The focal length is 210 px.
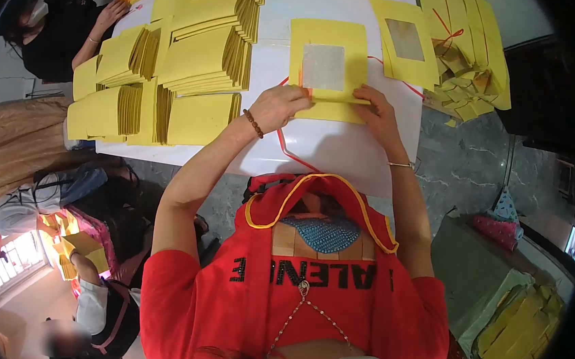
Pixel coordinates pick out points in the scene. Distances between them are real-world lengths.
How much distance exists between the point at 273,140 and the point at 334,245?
13.15 inches

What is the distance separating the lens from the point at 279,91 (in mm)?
330

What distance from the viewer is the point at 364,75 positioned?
1.213ft

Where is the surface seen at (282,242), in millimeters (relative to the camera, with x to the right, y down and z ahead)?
(-5, 65, 211)

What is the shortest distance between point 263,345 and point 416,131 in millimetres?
487

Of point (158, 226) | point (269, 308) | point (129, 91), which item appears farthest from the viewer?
point (129, 91)

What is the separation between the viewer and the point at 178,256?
219 mm

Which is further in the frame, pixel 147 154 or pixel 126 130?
pixel 147 154

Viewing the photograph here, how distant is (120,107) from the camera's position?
327 millimetres

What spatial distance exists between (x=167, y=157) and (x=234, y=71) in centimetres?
28.4

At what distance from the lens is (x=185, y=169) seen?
31.2cm

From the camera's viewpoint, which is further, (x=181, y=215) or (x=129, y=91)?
(x=129, y=91)

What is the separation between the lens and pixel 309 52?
1.207 ft

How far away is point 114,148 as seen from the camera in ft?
1.664

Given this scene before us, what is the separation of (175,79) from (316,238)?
386mm

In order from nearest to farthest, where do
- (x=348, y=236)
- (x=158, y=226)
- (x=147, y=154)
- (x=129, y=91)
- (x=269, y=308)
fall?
1. (x=269, y=308)
2. (x=348, y=236)
3. (x=158, y=226)
4. (x=129, y=91)
5. (x=147, y=154)

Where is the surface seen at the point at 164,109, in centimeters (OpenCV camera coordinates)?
(-29.4, -17.2, 42.2)

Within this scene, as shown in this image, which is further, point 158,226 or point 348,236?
point 158,226

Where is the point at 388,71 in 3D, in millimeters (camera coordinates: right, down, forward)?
(227, -236, 376)

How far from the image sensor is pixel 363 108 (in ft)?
1.174

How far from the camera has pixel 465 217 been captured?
4.285 ft

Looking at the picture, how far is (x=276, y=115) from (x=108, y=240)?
3.637 ft

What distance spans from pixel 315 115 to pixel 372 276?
1.020 feet
